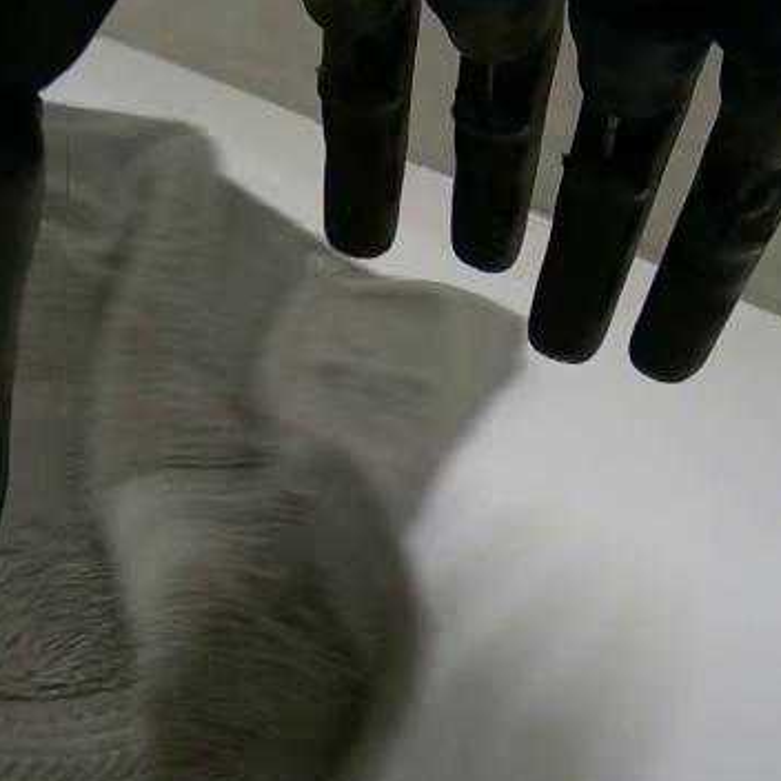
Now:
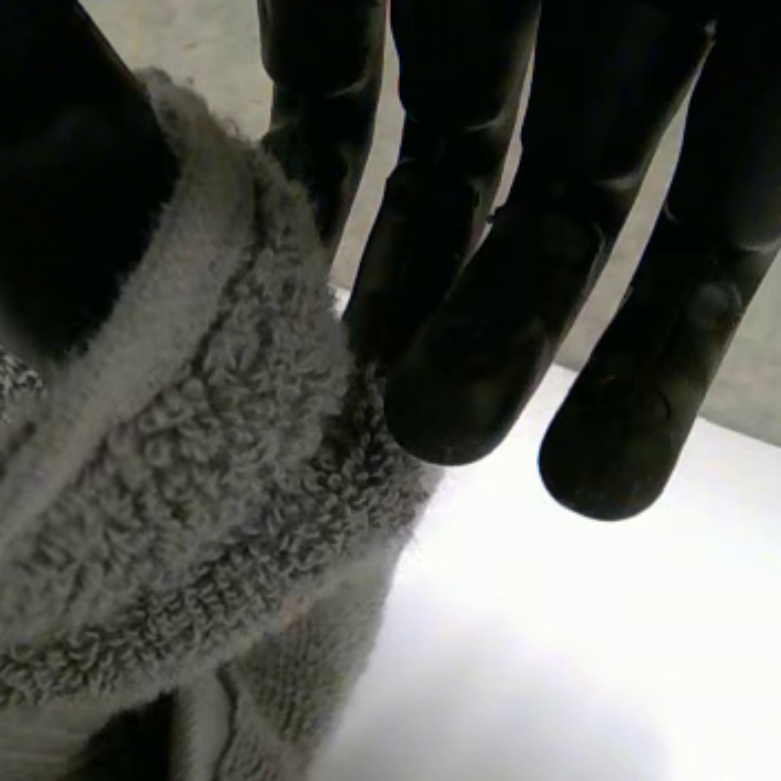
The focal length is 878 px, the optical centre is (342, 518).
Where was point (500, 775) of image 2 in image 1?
[551, 668]
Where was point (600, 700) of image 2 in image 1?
[659, 606]
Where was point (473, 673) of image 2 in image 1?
[537, 570]
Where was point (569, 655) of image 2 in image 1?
[633, 561]
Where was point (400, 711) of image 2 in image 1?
[462, 600]
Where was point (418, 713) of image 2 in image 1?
[479, 603]
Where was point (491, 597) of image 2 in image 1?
[563, 499]
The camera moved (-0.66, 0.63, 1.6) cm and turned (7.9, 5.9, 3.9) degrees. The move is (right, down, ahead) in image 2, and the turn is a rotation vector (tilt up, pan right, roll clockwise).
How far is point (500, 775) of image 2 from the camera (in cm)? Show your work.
Same point in image 1: (551, 668)
Lens distortion: small
Corrected for the turn = (551, 668) rotated by (-7.9, -5.9, -3.9) degrees = (476, 780)
Parallax in x = 476 - 500 = -24 px
Pixels from centre = 476 - 342 = 134 px
Depth = (focal length · move right - pixels from centre · move ahead) / parallax = (878 · (-0.66) - 134 · 1.6) / (-24) = (-579.48 - 214.4) / (-24) = -793.88 / (-24) = 33.1 cm
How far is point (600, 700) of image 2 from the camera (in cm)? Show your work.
Same point in image 1: (659, 606)
Lens distortion: small
Corrected for the turn = (659, 606) rotated by (-7.9, -5.9, -3.9) degrees = (575, 707)
Parallax in x = 575 - 600 = -25 px
Pixels from centre = 575 - 342 = 233 px
Depth = (focal length · move right - pixels from centre · move ahead) / parallax = (878 · (-0.66) - 233 · 1.6) / (-25) = (-579.48 - 372.8) / (-25) = -952.28 / (-25) = 38.1 cm
